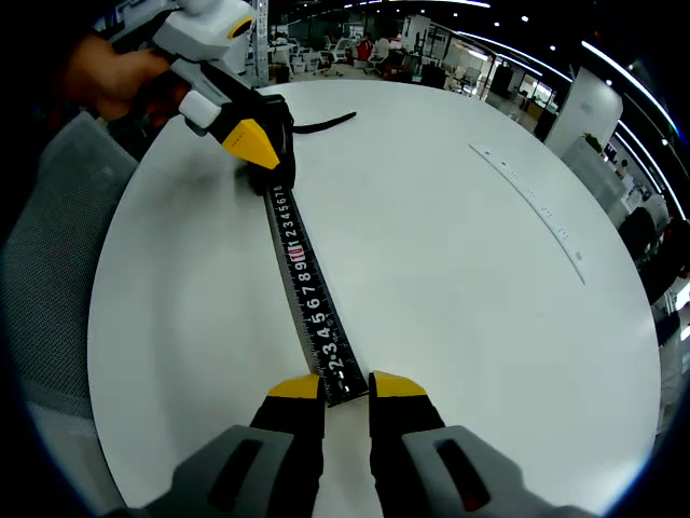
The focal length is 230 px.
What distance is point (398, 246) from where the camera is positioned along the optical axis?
0.181 m

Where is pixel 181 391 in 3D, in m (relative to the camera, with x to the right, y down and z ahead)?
(-0.112, 0.083, 0.103)

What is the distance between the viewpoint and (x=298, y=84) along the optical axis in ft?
1.497

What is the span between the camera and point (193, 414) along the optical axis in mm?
96

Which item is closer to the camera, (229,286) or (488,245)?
(229,286)

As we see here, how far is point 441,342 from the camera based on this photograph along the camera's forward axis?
141 mm

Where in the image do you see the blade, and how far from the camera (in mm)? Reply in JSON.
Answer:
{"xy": [307, 291], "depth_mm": 137}

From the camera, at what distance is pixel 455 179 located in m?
0.248

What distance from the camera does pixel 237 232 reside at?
0.173 m

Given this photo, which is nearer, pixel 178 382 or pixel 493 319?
pixel 178 382

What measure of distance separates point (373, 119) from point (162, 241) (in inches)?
13.83

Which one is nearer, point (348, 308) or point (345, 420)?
point (345, 420)

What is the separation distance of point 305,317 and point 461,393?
115mm

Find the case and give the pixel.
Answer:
[284, 164]

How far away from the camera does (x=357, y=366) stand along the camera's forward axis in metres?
0.112

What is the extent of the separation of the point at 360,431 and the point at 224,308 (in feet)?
0.390

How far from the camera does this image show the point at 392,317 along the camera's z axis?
0.148m

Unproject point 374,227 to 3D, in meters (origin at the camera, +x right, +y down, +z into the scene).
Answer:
(0.020, -0.033, 0.189)

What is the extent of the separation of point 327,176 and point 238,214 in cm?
9.6
